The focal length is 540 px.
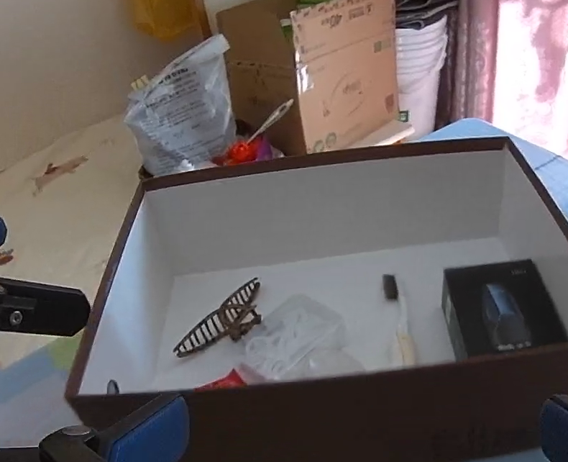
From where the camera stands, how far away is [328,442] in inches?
12.17

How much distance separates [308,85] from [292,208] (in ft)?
2.57

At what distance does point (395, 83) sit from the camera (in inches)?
57.60

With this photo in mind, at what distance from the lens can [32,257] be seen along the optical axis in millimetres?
1142

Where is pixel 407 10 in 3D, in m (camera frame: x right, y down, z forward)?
(0.326, -0.622, 1.388)

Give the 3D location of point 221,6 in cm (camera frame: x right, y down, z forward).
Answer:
(-18.7, -61.9, 139.7)

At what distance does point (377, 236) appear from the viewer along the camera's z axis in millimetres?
518

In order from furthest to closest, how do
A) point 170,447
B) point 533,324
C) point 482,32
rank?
point 482,32 > point 533,324 > point 170,447

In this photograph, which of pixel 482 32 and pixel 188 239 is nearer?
pixel 188 239

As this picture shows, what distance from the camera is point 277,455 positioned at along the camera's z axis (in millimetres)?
320

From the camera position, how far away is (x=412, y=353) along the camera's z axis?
413mm

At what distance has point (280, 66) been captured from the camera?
119.2 centimetres

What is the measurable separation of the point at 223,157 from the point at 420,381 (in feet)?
3.33

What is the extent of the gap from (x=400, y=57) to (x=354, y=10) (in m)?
0.27

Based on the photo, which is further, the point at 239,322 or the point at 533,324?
the point at 239,322

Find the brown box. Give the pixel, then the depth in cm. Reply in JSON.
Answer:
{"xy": [338, 435], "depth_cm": 30.5}

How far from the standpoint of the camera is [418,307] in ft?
1.50

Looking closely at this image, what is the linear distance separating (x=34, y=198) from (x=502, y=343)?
132.8 centimetres
